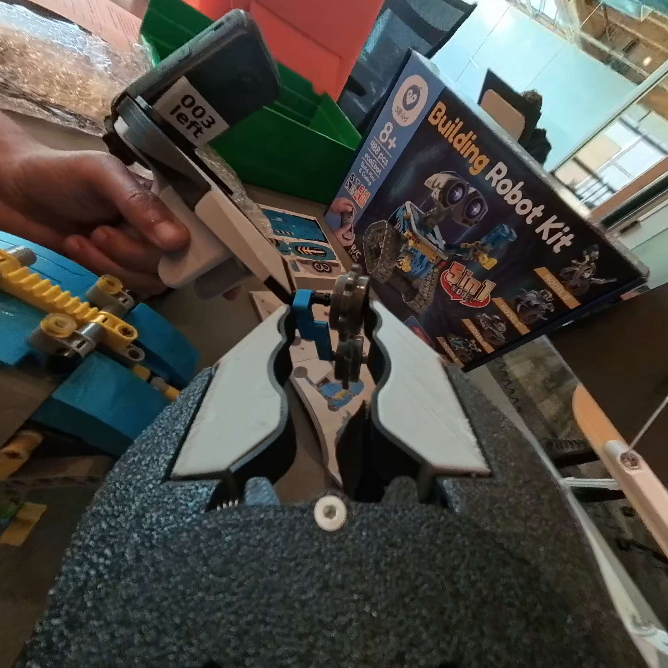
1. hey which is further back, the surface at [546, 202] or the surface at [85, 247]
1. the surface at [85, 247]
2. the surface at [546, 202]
2. the surface at [546, 202]
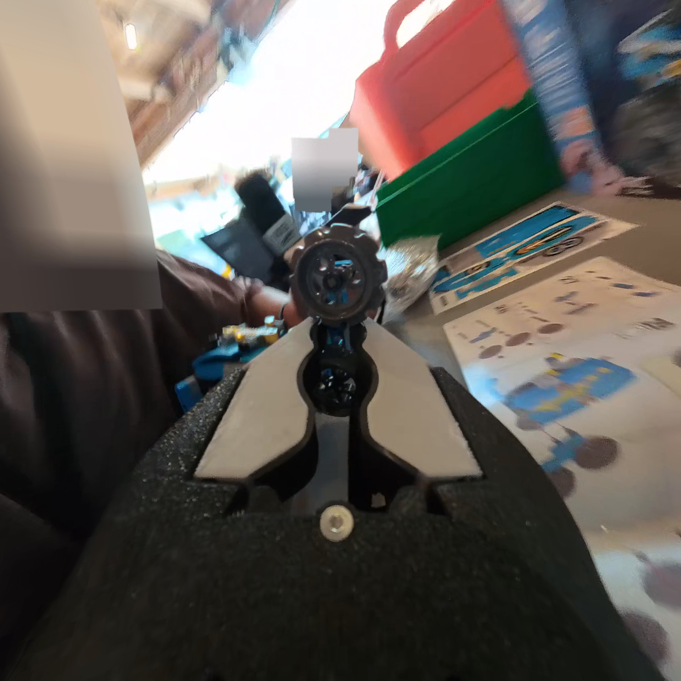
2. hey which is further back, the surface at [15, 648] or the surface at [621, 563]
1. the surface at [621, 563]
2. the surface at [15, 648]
2. the surface at [15, 648]
